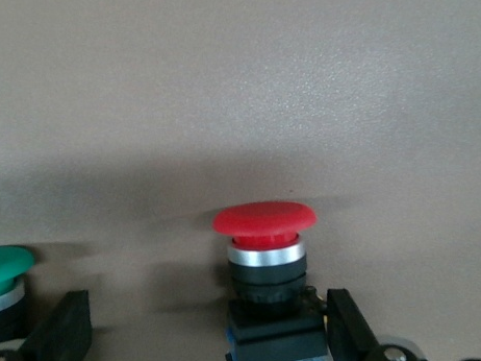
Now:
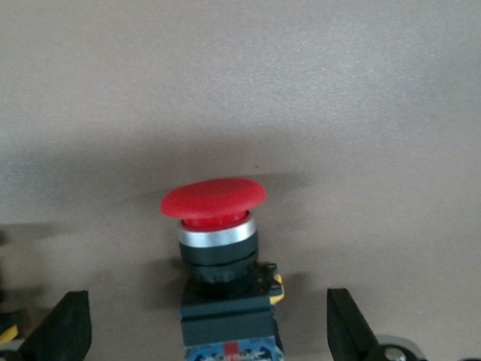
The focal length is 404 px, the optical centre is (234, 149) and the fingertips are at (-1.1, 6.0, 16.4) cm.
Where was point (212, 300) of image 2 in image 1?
[265, 322]
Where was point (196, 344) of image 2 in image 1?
out of view
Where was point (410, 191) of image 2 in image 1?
[442, 216]
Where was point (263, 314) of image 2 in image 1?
[315, 334]
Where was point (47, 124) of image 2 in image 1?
[87, 145]
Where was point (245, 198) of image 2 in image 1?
[296, 220]
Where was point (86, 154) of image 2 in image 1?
[125, 176]
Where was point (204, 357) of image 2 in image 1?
out of view
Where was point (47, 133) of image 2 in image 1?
[86, 153]
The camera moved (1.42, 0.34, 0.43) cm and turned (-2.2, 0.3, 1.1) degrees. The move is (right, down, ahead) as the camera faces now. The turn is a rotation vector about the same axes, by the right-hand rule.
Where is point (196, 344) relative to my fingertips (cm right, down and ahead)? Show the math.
Same point in image 1: out of view, so can't triangulate
Depth by eye ~ 15.0 cm
Right of the camera = (x - centre x) * depth / focal length = (196 - 234) * 15.0 / 404 = -1.4 cm
Down from the camera = (y - centre y) * depth / focal length = (344 - 149) * 15.0 / 404 = 7.2 cm
Offset = (right, down, depth) - fingertips = (-1.4, 7.2, 15.0) - (-1.1, 6.0, 16.4) = (-0.3, 1.2, -1.4) cm
If I closed now, would that point be between the fingertips? maybe
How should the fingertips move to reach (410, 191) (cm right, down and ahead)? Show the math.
Same point in image 1: (442, 216)
Lens distortion: small
Corrected for the turn = (442, 216) rotated by (2.2, -0.3, -1.1) degrees = (439, 196)
Shift in x = 439 - 410 = 29 px
Pixels from centre = 439 - 234 = 205 px
Depth = (focal length * move right - pixels from centre * move ahead) / shift = (404 * 1.42 - 205 * 0.43) / 29 = (573.68 - 88.15) / 29 = 485.53 / 29 = 16.7 cm
Right of the camera = (x - centre x) * depth / focal length = (410 - 234) * 16.7 / 404 = 7.3 cm
Down from the camera = (y - centre y) * depth / focal length = (191 - 149) * 16.7 / 404 = 1.7 cm
Offset = (right, down, depth) - fingertips = (7.3, 1.7, 16.7) - (-1.1, 6.0, 16.4) = (8.4, -4.3, 0.3) cm
If I closed now, would that point be between the fingertips? no
